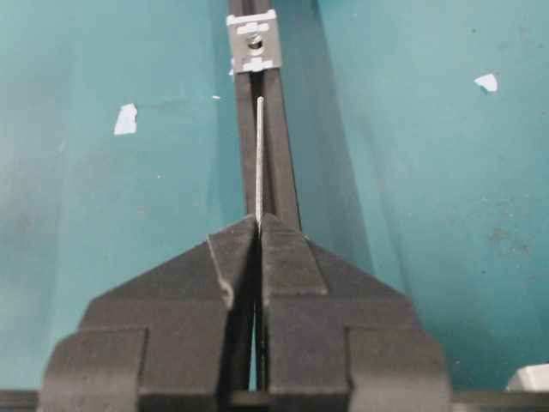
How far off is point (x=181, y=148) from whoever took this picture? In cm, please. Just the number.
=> 26.8
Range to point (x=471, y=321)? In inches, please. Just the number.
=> 8.4
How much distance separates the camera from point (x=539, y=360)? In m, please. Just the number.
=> 0.205
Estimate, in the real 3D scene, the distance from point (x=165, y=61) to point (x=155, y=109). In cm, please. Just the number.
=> 3.3
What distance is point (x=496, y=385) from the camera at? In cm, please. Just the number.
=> 20.2
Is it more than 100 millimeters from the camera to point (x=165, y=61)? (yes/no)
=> yes
